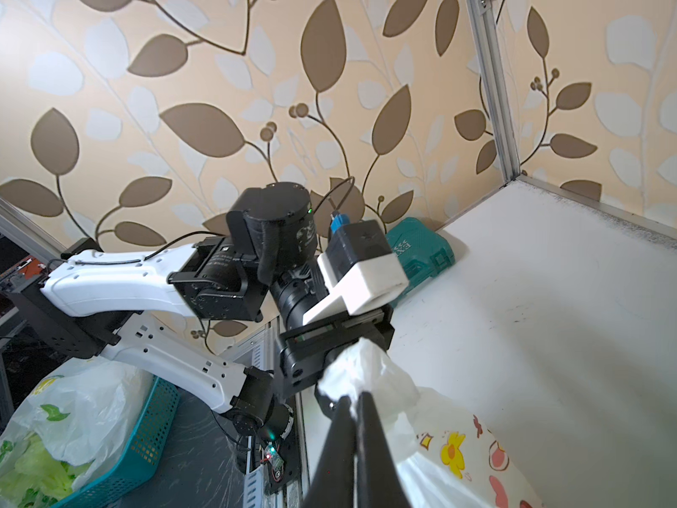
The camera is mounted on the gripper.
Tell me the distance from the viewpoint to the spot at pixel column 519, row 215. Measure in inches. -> 25.2 inches from the camera.
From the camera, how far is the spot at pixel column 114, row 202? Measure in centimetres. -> Its depth is about 63.3 centimetres.
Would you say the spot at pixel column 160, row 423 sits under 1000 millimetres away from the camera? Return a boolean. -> True
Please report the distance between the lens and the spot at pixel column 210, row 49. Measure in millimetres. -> I'd say 546 millimetres.
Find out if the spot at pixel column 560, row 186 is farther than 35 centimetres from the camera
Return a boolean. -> True
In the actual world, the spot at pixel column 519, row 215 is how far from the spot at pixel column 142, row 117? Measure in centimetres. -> roughly 82.7 centimetres
